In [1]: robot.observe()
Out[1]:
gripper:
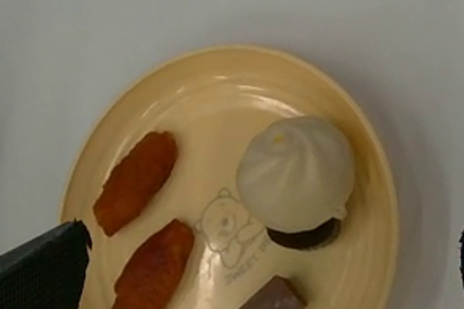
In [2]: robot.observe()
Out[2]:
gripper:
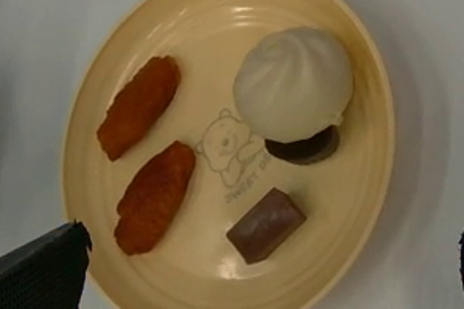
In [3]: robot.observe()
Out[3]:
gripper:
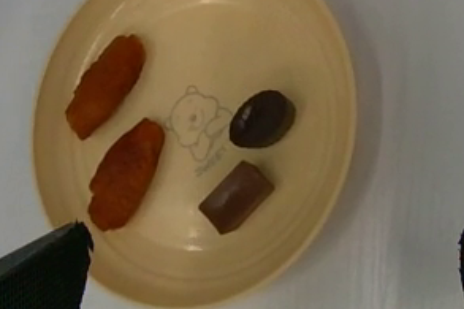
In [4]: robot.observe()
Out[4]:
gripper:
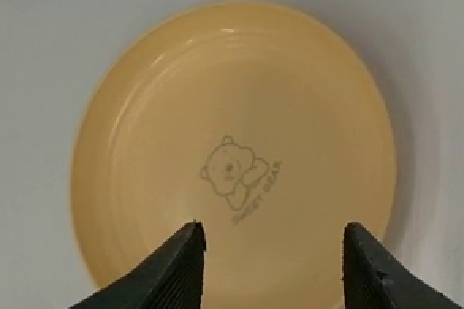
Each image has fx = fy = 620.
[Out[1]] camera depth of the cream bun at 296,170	282 millimeters
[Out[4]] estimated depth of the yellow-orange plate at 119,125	386 millimeters
